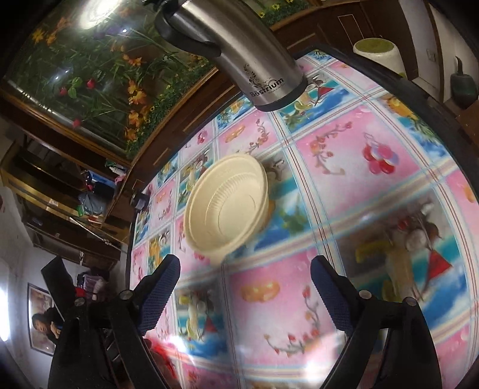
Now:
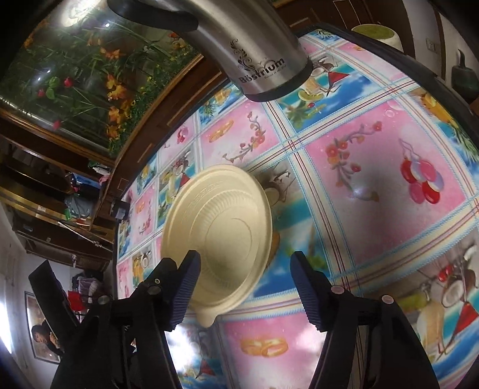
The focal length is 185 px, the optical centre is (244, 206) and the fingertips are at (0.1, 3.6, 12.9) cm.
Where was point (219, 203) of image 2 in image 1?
[232, 185]
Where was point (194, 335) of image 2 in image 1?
[202, 295]
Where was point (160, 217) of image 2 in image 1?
[180, 202]
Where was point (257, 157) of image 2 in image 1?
[261, 151]
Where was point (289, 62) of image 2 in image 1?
[288, 80]
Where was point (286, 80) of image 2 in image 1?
[286, 94]
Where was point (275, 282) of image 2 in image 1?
[270, 236]
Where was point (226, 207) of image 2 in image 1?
[237, 187]
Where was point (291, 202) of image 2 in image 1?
[284, 180]
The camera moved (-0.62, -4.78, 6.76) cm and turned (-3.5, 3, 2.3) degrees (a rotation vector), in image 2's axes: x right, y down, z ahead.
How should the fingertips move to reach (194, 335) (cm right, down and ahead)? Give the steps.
In image 1: (202, 295)
Lens distortion: too large to triangulate
Estimated depth ≈ 19.5 cm
Right of the camera ≈ -6.7 cm
Down from the camera ≈ 17.3 cm
Offset = (right, down, depth) − fingertips = (-6.7, 17.3, 19.5) − (0.1, 3.6, 12.9) = (-6.8, 13.7, 6.6) cm
Between the fingers? no
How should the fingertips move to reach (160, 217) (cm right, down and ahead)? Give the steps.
In image 1: (180, 202)
Lens distortion: small
With the camera's turn undone = (180, 202) rotated by (3.5, -3, -2.3) degrees = (168, 193)
Shift in y = 193 − 217 = -24 px
Pixels from centre = 193 − 206 = -13 px
Depth = (focal length × move down − pixels from centre × move ahead) / shift = (185 × (-4.78) − (-13) × 6.76) / (-24) = (-884.3 − (-87.88)) / (-24) = -796.42 / (-24) = 33.2 cm
Right of the camera ≈ -16.3 cm
Down from the camera ≈ 2.2 cm
Offset = (right, down, depth) − fingertips = (-16.3, 2.2, 33.2) − (0.1, 3.6, 12.9) = (-16.4, -1.4, 20.3) cm
Between the fingers? no
